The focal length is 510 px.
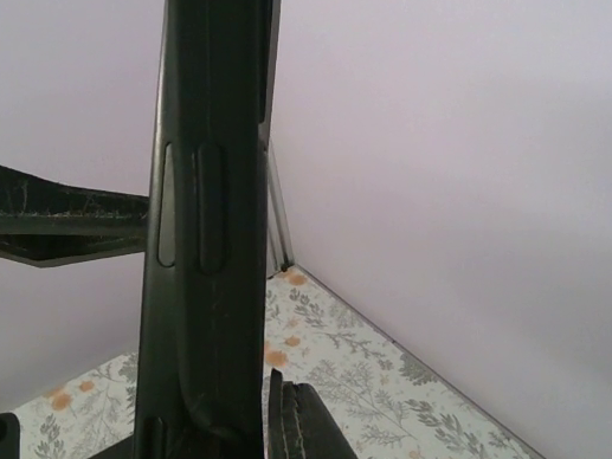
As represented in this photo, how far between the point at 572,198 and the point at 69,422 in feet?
2.10

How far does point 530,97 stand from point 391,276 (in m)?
0.32

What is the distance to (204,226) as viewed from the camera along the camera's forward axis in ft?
0.22

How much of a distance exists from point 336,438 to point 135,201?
0.07 meters

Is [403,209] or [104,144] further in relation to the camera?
[104,144]

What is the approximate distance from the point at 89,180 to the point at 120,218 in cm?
62.9

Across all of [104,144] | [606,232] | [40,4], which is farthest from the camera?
[104,144]

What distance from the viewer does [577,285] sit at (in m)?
0.43

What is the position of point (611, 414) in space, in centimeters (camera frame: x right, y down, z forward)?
(25.7, 15.8, 45.9)

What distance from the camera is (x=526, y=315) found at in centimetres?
49.5

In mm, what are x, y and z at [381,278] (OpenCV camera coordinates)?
(97, 65, 687)

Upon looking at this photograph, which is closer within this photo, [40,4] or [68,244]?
[68,244]

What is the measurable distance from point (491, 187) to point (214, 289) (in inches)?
17.23

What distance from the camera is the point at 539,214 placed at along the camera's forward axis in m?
0.44

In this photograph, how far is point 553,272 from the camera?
448 mm

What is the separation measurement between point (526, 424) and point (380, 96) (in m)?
0.38

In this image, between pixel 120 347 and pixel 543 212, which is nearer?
pixel 543 212

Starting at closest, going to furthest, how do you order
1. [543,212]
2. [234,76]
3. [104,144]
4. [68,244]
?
[234,76] → [68,244] → [543,212] → [104,144]

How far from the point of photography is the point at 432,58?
0.46m

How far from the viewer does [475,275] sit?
0.53 meters

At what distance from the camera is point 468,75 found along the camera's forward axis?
43.9cm

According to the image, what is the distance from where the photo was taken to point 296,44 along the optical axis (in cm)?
63.2

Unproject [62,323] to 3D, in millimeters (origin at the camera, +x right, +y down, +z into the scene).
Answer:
(-374, 144, 739)
